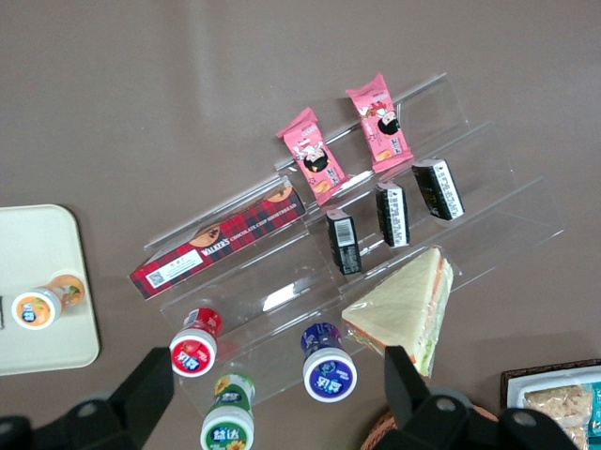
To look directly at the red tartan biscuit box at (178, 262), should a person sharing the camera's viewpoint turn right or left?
Left

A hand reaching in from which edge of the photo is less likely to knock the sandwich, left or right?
Left

